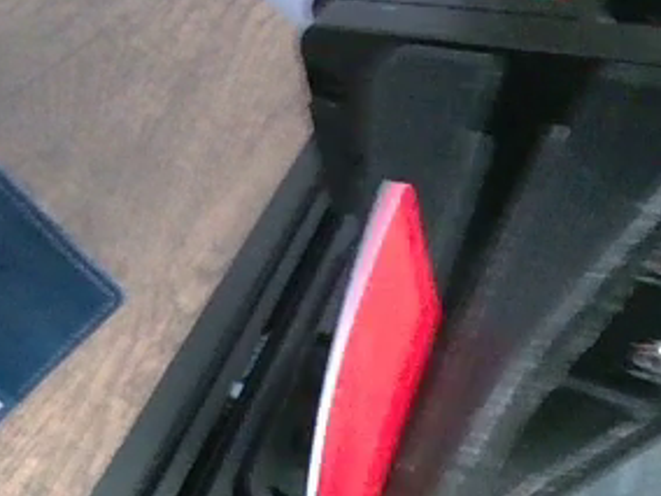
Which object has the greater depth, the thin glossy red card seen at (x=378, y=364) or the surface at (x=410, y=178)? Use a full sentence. In terms of distance to the camera, between the thin glossy red card seen at (x=378, y=364) and the surface at (x=410, y=178) the larger belongs to the surface at (x=410, y=178).
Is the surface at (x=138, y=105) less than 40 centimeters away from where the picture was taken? no
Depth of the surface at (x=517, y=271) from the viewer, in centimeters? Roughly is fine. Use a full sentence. The surface at (x=517, y=271) lies at roughly 12 centimeters from the camera.
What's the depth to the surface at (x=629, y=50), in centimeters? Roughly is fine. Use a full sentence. Seen from the camera, the surface at (x=629, y=50) lies at a depth of 13 centimeters.
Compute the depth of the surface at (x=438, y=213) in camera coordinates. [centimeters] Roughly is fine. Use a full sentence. Along the camera's viewing axis, the surface at (x=438, y=213) is 13 centimeters out.
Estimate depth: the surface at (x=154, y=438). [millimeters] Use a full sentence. Looking through the camera, the surface at (x=154, y=438) is about 393 millimeters away.
